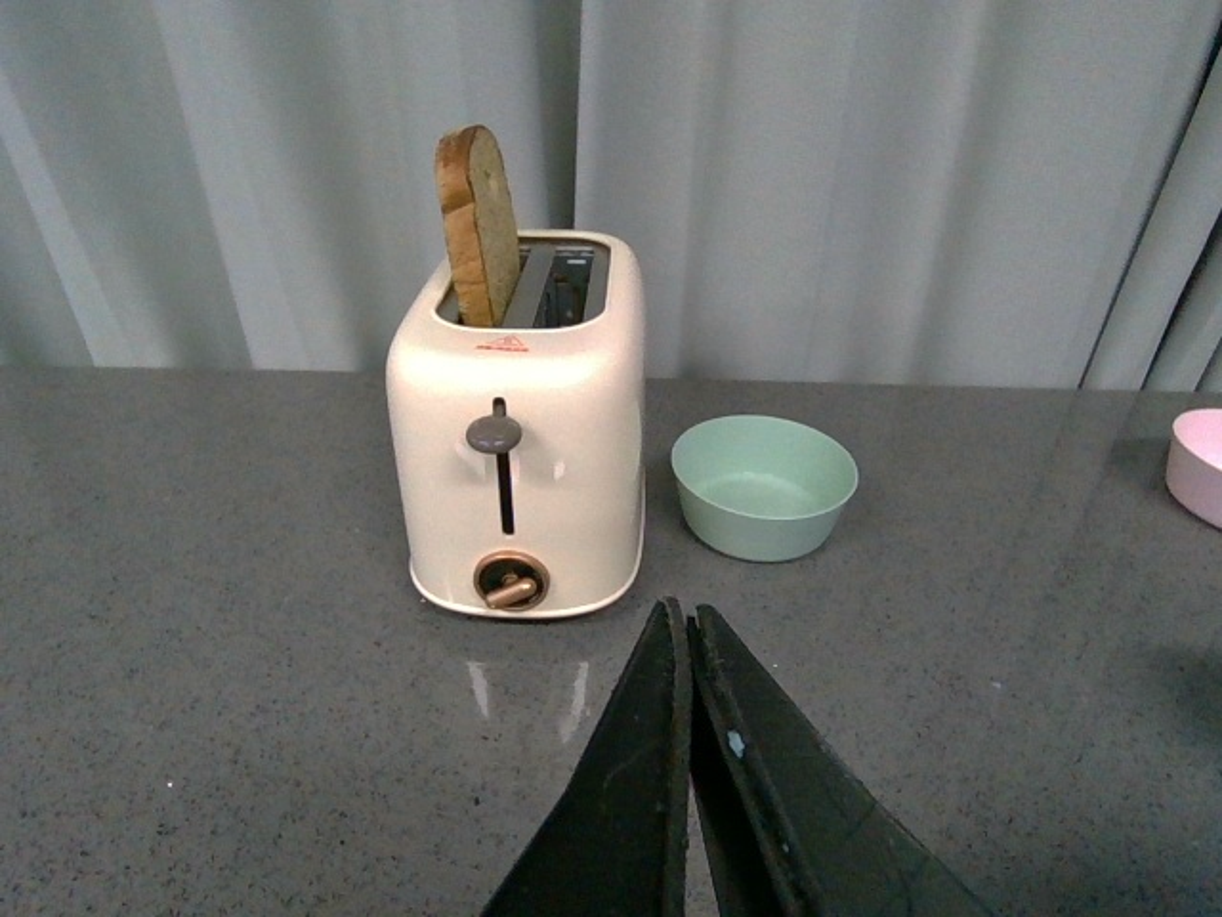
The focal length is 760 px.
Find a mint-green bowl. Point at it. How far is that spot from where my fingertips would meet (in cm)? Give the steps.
Where the fingertips would meet: pixel (677, 630), depth ≈ 10.2 cm
Mint-green bowl: pixel (766, 482), depth ≈ 54.9 cm
Forward = object depth - fingertip depth = 54.9 - 10.2 = 44.7 cm
Right of the fingertips ≈ 10.3 cm
Down from the fingertips ≈ -1.2 cm
Distance = sqrt(forward^2 + right^2 + down^2) = sqrt(44.7^2 + 10.3^2 + (-1.2)^2) = 45.9 cm
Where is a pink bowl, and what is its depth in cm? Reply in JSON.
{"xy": [1194, 459], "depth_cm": 52.8}
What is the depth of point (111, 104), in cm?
58.2
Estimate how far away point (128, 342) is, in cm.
67.5
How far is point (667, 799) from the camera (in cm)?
6.5
